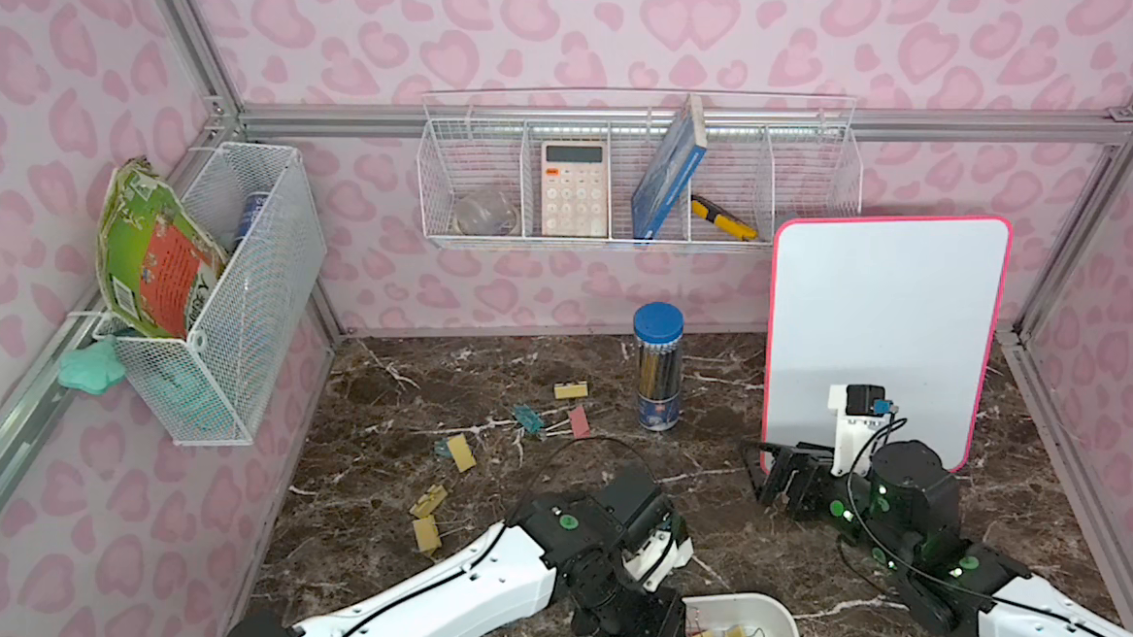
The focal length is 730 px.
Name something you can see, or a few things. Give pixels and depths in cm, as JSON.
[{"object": "yellow binder clip upright", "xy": [459, 447], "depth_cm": 104.5}, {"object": "blue book", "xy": [683, 152], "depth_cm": 87.8}, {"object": "green red snack bag", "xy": [153, 249], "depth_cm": 74.5}, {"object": "yellow utility knife", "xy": [733, 224], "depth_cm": 98.5}, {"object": "white calculator", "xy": [575, 170], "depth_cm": 96.0}, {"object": "blue lid pencil canister", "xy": [659, 326], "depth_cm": 96.6}]
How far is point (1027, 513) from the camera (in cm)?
100.6
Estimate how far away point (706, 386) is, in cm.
115.8
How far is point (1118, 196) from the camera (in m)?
1.038
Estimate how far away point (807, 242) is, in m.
0.844
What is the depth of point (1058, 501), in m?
1.017
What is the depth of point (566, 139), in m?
0.970
